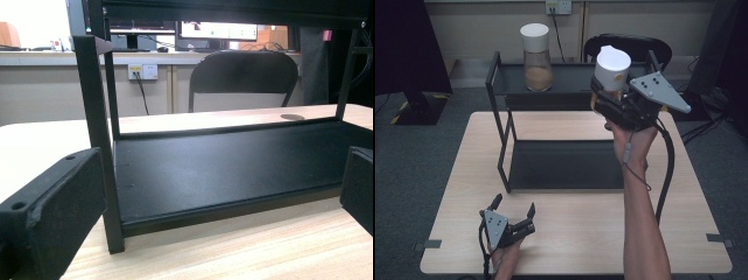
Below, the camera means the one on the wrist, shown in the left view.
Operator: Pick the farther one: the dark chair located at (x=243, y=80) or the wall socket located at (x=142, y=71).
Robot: wall socket
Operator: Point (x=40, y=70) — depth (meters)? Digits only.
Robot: 1.356
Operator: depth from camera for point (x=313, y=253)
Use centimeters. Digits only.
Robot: 18.8
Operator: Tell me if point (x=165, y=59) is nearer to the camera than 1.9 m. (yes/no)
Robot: yes
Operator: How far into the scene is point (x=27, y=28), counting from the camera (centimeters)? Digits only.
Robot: 316.9
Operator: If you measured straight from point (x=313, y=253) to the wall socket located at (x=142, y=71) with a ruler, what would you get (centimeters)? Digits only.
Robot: 145.4
